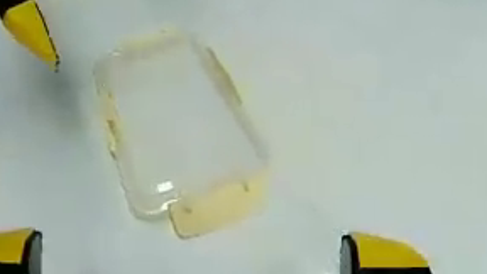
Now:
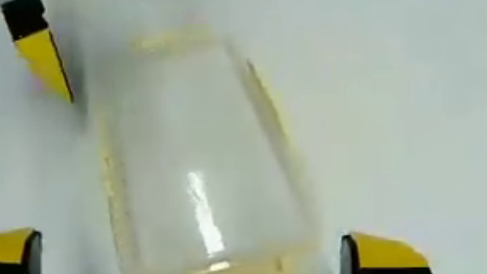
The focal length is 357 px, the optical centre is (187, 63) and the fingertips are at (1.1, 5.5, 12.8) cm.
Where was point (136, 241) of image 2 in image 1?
[134, 178]
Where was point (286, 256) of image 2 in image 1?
[251, 181]
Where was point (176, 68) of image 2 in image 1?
[153, 61]
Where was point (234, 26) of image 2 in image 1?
[198, 28]
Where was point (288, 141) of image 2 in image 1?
[242, 104]
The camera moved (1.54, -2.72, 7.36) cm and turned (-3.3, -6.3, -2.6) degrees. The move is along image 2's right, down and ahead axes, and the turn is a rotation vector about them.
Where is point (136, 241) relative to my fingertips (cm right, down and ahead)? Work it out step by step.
In image 1: (134, 178)
Lens distortion: too large to triangulate
Depth by eye ≈ 17.2 cm
Right of the camera ≈ -2.7 cm
Down from the camera ≈ 9.5 cm
Offset = (right, down, depth) − fingertips = (-2.7, 9.5, 17.2) − (1.1, 5.5, 12.8) = (-3.8, 4.0, 4.4) cm
Between the fingers? no
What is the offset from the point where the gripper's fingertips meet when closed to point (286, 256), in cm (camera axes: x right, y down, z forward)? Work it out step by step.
In image 1: (251, 181)
Lens distortion: too large to triangulate
Depth by eye ≈ 15.8 cm
Right of the camera ≈ 5.1 cm
Down from the camera ≈ 9.8 cm
Offset = (right, down, depth) − fingertips = (5.1, 9.8, 15.8) − (1.1, 5.5, 12.8) = (4.0, 4.3, 3.0) cm
Between the fingers? no
